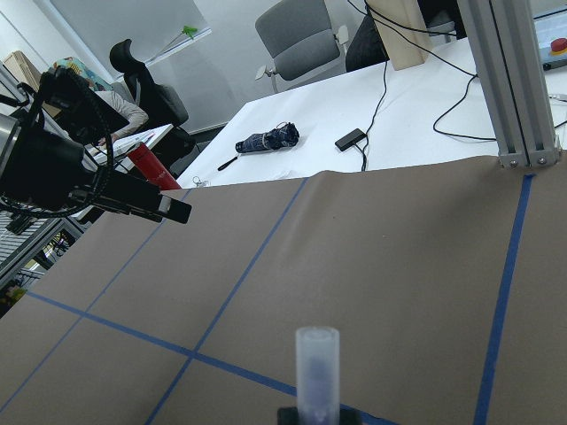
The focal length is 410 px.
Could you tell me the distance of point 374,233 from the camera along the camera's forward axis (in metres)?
0.60

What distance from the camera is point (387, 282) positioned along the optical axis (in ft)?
1.73

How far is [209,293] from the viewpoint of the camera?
0.71 meters

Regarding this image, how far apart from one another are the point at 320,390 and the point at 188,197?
95.6 cm

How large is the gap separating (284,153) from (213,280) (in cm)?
57.5

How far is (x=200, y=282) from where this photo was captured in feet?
2.45

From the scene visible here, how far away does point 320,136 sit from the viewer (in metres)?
1.17

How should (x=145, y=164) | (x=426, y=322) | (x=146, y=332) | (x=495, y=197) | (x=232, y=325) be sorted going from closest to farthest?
(x=426, y=322) < (x=495, y=197) < (x=232, y=325) < (x=146, y=332) < (x=145, y=164)

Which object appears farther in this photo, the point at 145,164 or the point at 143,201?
the point at 145,164

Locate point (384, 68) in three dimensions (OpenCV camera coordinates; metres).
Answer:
(0.317, -0.450, 1.290)

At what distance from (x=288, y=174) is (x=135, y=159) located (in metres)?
0.48

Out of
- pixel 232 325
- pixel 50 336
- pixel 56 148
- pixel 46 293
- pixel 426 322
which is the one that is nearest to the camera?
pixel 56 148

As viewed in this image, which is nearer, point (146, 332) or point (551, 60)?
point (146, 332)

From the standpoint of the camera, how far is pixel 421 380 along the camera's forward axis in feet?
1.36

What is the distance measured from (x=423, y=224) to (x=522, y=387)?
0.811 ft

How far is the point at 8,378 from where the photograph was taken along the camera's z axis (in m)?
0.85

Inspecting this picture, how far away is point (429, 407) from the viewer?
39.1 centimetres

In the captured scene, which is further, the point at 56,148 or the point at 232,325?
the point at 232,325

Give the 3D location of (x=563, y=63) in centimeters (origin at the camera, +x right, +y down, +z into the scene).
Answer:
(57.1, -30.1, 82.8)

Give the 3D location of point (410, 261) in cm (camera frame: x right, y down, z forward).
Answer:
(16.5, 6.6, 53.2)

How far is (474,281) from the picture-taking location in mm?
464

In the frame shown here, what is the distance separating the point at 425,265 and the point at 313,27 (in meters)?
2.25

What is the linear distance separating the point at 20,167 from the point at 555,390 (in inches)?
20.04
